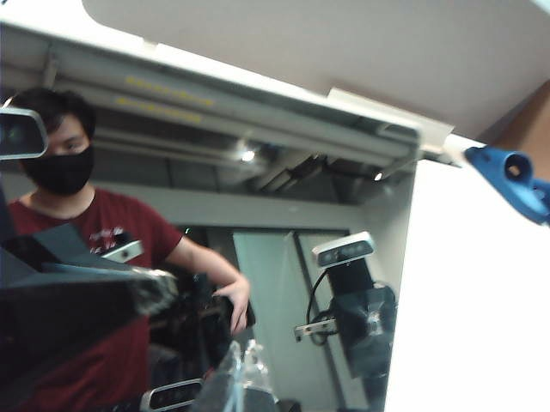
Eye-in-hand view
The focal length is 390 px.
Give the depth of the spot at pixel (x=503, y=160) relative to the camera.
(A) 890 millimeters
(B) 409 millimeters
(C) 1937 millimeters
A
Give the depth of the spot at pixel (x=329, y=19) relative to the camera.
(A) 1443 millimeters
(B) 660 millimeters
B
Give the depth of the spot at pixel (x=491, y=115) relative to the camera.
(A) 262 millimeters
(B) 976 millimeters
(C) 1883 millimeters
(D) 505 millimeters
B
